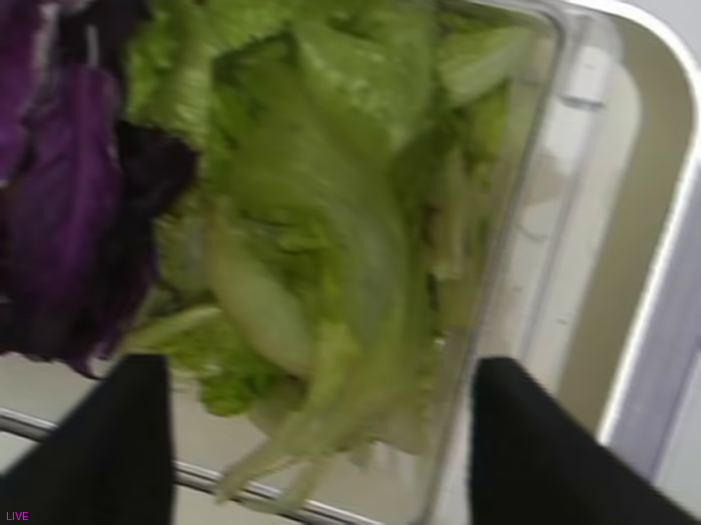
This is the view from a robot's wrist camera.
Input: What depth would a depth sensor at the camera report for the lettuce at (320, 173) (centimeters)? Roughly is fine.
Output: 21 centimeters
